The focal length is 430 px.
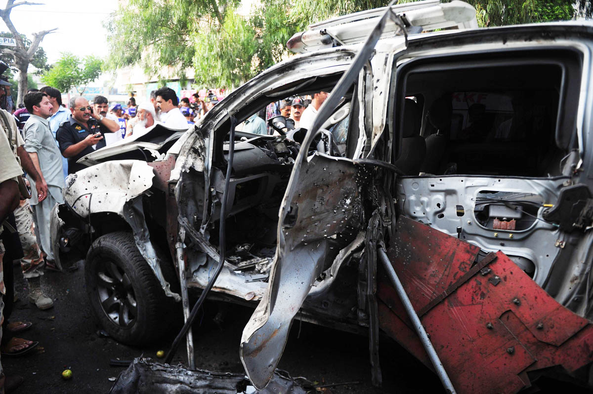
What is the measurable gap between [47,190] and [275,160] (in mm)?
2459

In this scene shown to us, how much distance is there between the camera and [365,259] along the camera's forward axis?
2.19 m

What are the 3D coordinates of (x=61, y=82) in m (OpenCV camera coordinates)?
(-18.20, -8.88, 33.34)

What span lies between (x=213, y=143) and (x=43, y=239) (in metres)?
2.99

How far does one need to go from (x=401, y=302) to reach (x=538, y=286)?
0.63 m

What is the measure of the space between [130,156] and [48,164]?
6.15 feet

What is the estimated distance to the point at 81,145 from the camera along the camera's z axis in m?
4.97

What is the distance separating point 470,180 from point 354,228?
61cm

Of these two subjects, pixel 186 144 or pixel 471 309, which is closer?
pixel 471 309

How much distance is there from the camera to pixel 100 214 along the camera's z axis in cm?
317

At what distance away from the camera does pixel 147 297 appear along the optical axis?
9.63 ft

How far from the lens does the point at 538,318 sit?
1869 mm

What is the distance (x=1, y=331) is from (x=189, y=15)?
12.4 meters

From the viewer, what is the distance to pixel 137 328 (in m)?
3.02

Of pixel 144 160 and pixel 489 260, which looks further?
pixel 144 160

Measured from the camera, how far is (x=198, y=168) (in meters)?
2.82

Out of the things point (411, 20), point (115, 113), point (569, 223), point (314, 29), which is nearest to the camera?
point (569, 223)

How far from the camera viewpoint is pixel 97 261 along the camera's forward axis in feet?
10.6

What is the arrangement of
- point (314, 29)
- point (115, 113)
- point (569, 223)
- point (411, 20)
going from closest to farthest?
point (569, 223) < point (411, 20) < point (314, 29) < point (115, 113)

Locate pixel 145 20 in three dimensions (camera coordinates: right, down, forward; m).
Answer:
(-5.00, -5.83, 14.24)

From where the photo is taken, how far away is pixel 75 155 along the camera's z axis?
5.06m

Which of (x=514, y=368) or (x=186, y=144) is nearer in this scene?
(x=514, y=368)

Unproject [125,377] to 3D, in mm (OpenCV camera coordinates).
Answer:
(-933, 987, 2357)
